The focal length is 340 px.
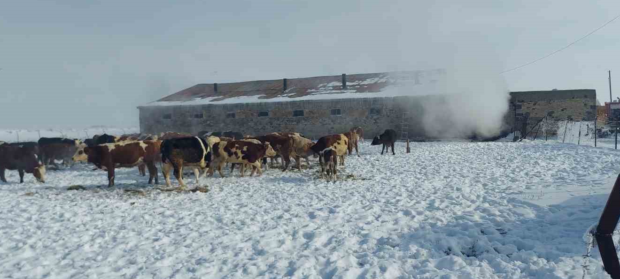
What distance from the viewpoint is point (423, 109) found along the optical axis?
82.4ft

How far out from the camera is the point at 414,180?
10105mm

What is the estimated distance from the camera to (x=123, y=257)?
518cm

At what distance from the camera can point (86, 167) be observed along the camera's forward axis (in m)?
15.8

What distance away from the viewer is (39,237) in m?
6.11

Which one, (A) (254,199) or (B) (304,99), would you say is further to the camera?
(B) (304,99)

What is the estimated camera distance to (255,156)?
1206 cm

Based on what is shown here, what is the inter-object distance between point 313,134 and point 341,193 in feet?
61.9

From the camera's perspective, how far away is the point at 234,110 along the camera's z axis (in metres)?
29.4

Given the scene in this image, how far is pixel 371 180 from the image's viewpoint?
1059 cm

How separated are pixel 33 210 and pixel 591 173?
14655 mm

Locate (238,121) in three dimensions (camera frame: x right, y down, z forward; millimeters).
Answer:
(-6077, -1571, 29410)

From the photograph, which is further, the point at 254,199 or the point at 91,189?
the point at 91,189

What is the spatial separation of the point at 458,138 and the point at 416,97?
4.22m

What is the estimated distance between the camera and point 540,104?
25.0 m

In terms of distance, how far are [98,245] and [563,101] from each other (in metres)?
29.4

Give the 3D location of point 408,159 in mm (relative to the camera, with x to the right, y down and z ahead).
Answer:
(4356, 867, 15038)

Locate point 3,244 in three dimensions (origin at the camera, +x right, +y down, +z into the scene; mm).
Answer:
(-5127, 1749, 5896)

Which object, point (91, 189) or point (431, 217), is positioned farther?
point (91, 189)

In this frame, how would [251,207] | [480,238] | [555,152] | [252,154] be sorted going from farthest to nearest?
[555,152]
[252,154]
[251,207]
[480,238]

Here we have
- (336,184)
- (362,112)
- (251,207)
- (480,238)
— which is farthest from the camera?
(362,112)

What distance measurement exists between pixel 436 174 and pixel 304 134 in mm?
17537

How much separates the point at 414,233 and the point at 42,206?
8.53 meters
